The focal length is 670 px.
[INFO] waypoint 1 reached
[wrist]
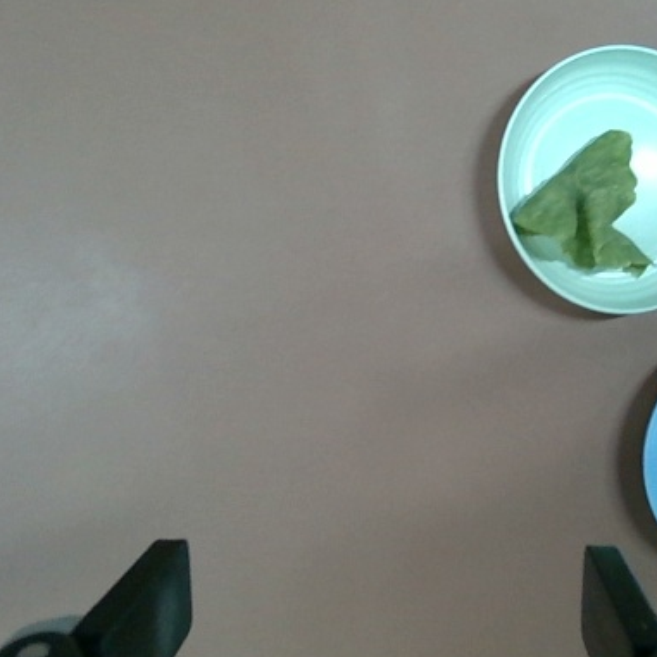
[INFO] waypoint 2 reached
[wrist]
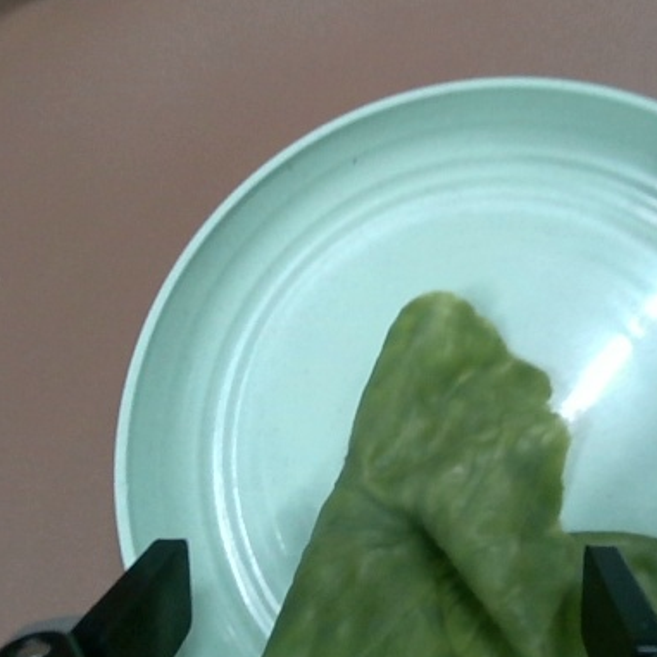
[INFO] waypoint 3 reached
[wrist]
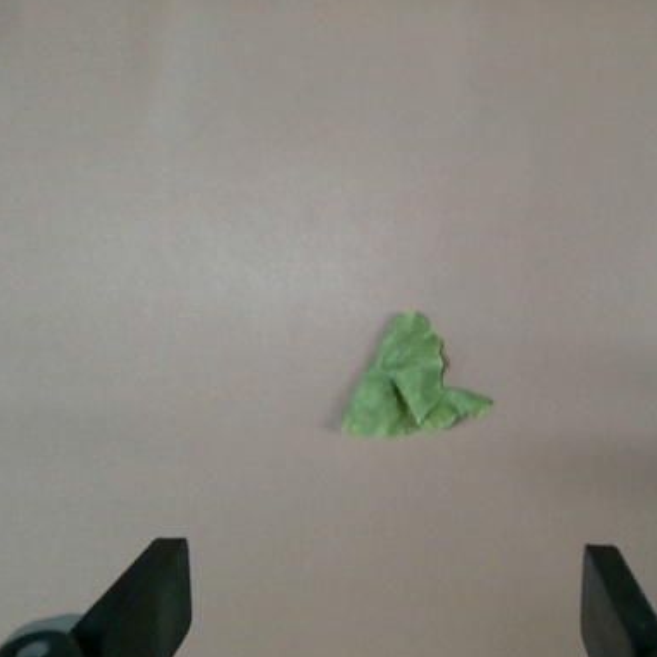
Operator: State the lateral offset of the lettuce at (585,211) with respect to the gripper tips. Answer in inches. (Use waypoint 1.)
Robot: right: 5.0
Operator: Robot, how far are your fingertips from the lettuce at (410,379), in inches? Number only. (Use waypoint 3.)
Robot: 15.3
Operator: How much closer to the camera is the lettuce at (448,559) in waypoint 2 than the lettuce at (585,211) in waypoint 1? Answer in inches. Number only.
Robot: 13.2
